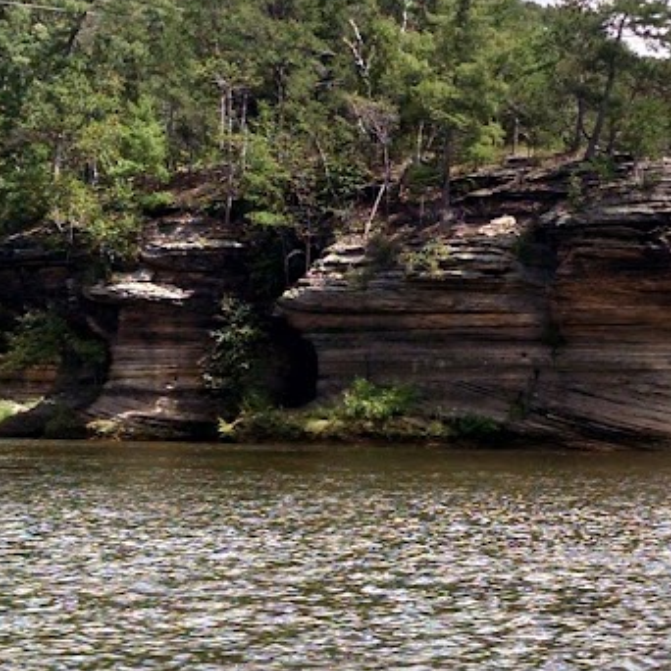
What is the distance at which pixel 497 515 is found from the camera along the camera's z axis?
1114 inches

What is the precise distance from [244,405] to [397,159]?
45.3ft

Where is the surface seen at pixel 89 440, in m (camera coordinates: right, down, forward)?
(-10.71, 4.58, 58.80)

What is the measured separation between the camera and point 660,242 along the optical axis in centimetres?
4941

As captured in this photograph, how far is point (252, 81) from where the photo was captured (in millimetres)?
68930

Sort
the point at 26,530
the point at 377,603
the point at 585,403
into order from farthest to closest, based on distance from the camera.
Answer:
the point at 585,403 > the point at 26,530 > the point at 377,603

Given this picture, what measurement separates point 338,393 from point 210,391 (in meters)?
7.27

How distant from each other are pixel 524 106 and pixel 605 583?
49417mm

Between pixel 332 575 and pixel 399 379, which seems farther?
pixel 399 379

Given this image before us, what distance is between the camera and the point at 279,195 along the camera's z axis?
60772 millimetres

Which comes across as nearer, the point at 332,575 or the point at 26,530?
the point at 332,575

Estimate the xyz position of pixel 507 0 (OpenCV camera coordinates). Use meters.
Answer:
(10.21, -19.85, 80.35)

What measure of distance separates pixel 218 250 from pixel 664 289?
2219 cm

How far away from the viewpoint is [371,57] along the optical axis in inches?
2548

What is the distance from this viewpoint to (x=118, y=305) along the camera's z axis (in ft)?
205

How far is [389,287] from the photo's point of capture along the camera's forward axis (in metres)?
55.0

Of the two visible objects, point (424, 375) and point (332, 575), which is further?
point (424, 375)

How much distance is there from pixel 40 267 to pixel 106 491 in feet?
116

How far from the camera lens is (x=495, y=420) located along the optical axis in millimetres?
53123

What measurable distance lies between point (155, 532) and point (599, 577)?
29.0 feet

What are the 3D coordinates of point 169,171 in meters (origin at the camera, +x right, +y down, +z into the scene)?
(-8.47, -8.37, 69.40)

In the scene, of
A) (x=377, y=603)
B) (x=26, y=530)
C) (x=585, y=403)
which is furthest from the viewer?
(x=585, y=403)

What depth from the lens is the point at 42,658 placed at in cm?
1417
